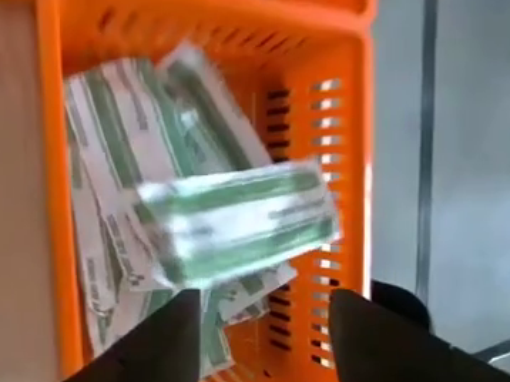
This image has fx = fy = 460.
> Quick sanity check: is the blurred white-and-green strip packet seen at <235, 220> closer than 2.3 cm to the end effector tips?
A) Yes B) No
B)
